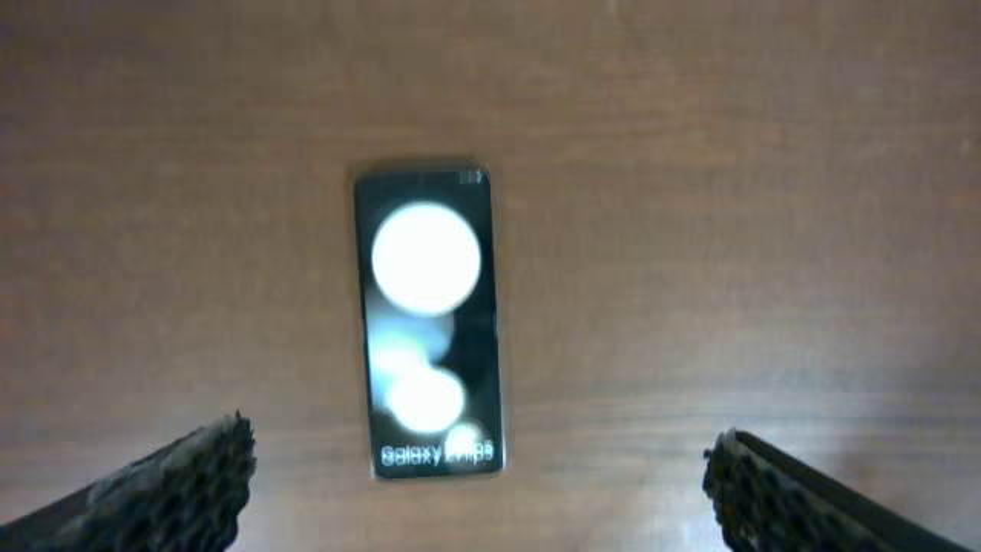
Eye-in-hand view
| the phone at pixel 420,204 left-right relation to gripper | left |
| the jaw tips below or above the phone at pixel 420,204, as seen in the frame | below |
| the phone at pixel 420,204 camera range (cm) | 26.1 |
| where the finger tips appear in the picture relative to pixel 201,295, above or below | below |
